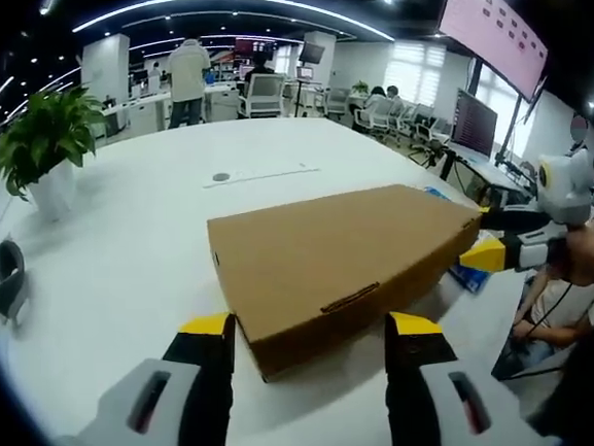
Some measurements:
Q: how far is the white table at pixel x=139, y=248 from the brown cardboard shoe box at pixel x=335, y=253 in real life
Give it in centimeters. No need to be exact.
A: Straight line: 31 cm.
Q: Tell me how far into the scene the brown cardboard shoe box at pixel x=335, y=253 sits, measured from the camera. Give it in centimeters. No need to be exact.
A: That's 15 cm.
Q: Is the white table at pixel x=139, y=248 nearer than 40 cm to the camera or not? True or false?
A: True.
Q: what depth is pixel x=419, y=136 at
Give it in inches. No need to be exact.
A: 137 in from the camera.
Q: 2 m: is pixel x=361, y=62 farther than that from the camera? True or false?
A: True.
